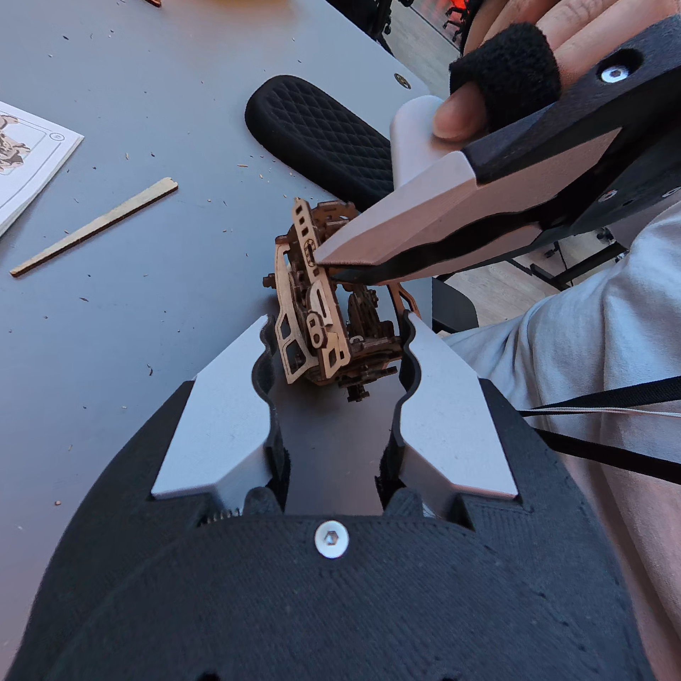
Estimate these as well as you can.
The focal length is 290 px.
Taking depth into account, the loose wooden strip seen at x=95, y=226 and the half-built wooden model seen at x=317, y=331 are 0.14 m apart.
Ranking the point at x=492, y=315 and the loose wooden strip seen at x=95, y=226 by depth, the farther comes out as the point at x=492, y=315.
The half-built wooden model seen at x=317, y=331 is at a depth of 0.11 m.
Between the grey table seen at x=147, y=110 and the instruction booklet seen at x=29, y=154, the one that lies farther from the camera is the grey table.
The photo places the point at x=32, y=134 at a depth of 0.16 m.
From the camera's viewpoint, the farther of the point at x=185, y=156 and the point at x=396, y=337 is the point at x=185, y=156.
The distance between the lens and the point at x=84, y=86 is 0.19 m.
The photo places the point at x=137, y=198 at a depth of 0.17 m.
